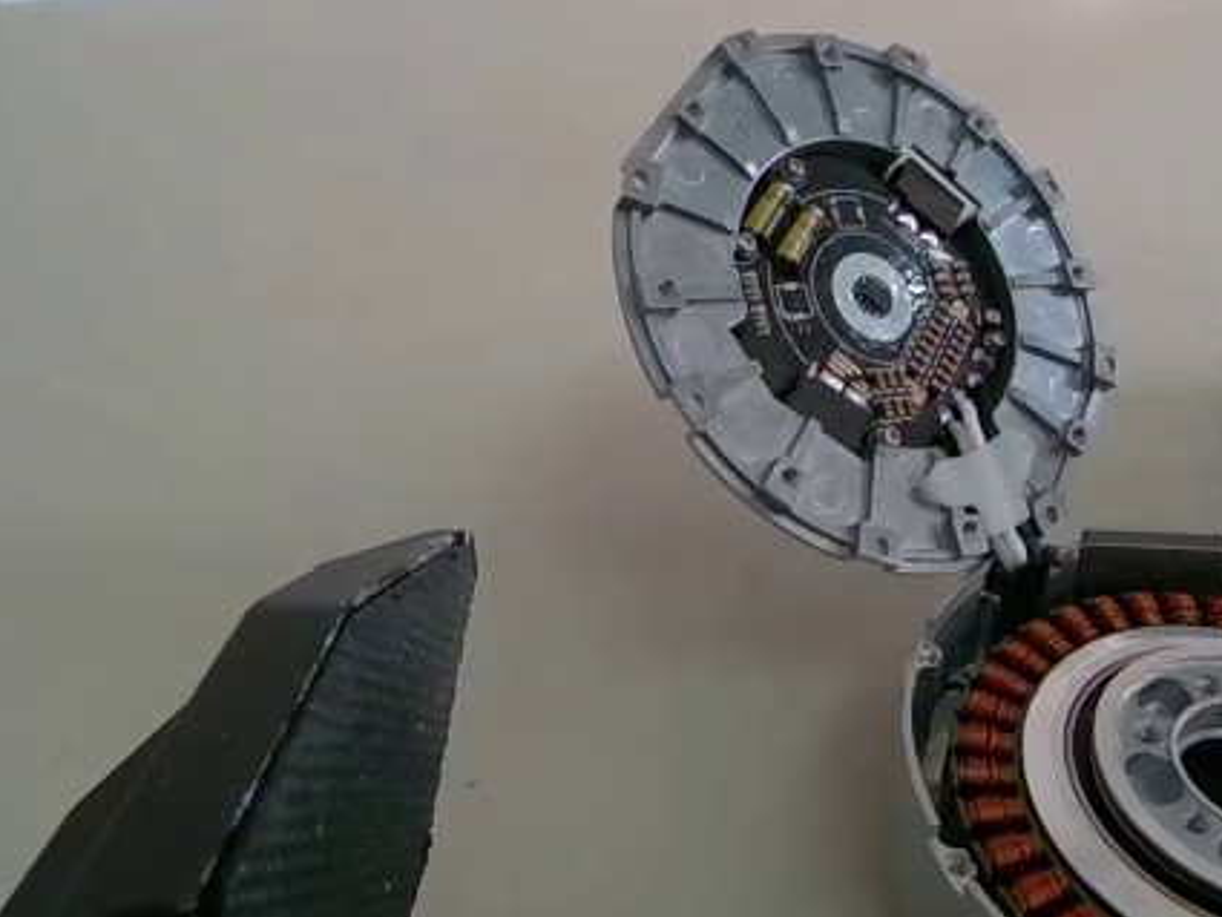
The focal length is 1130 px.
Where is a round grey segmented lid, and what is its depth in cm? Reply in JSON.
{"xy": [858, 283], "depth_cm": 15.9}
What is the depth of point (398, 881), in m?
0.081
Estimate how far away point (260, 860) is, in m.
0.061
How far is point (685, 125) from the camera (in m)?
0.147
